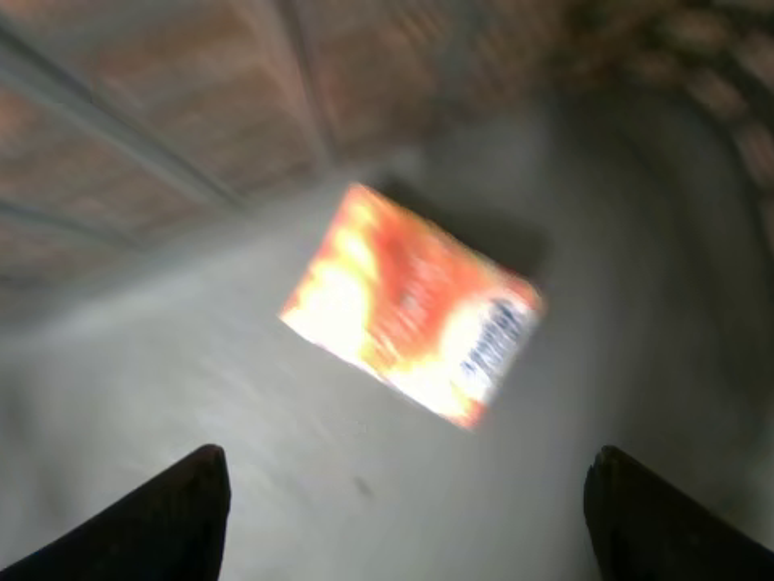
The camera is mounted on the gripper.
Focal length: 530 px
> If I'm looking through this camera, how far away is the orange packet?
approx. 18.0 centimeters
